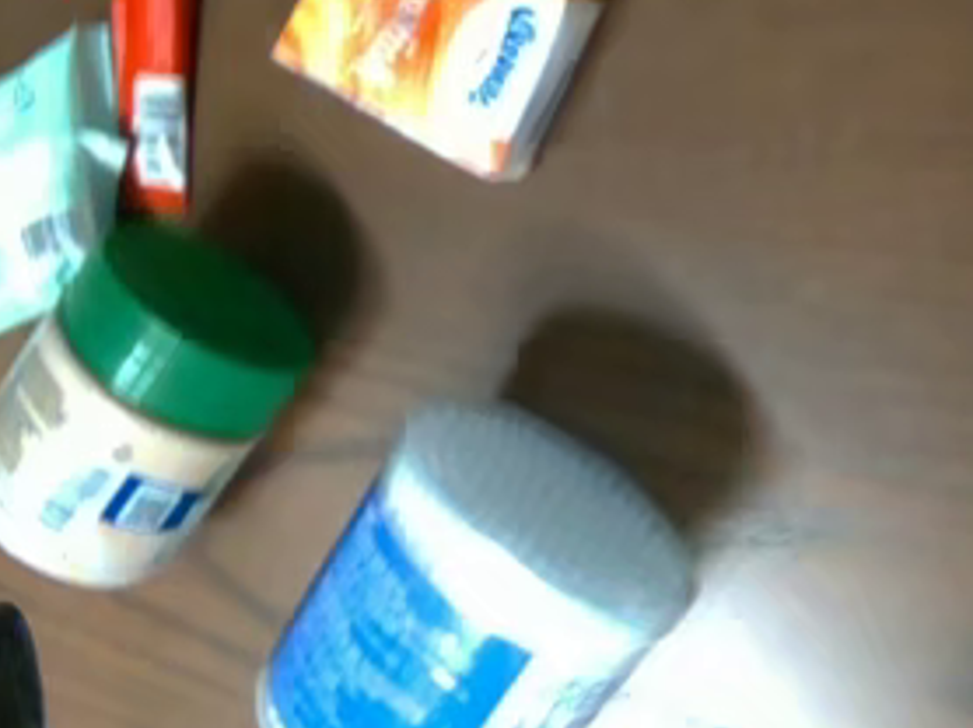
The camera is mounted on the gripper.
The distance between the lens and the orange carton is 28 cm.
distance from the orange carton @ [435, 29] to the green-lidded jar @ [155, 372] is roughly 11 cm
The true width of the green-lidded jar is 6 cm.
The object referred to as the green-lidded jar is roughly 10 cm long.
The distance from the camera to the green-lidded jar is 28 cm.
